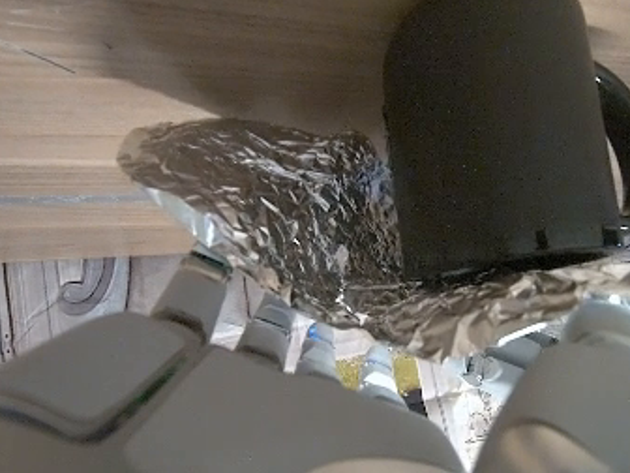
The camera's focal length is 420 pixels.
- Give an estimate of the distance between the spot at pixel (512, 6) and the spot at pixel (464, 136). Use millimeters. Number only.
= 50
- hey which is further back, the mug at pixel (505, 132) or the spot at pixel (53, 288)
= spot at pixel (53, 288)
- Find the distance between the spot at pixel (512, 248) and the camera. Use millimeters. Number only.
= 126
